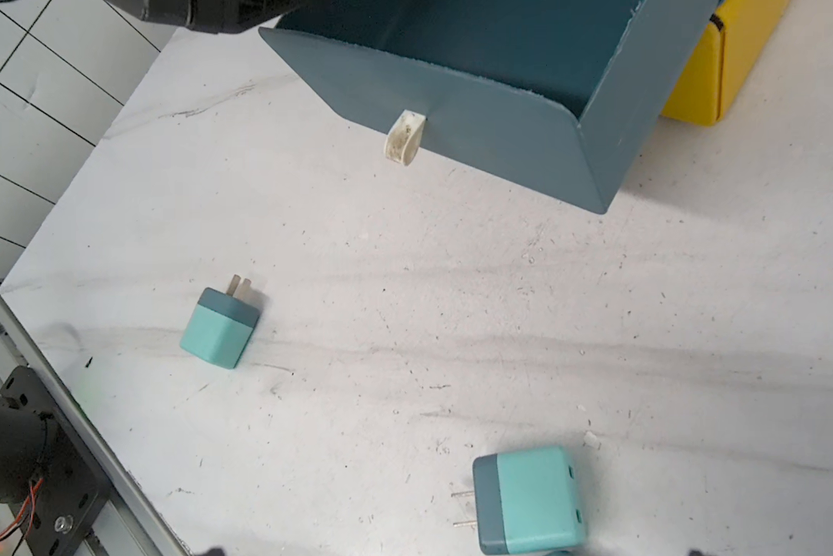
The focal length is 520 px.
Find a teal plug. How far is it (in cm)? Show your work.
Pixel: (223, 319)
Endpoints: (205, 360), (241, 279)
Size in pixels = √((241 − 205)² + (360 − 279)²) = 89 px
True size ≈ 6.5 cm
Depth = focal length × true size ÷ size in pixels = 520 × 6.5 ÷ 89 = 38.0 cm
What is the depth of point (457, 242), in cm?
33.7
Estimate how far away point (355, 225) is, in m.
0.381
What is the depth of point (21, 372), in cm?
47.5
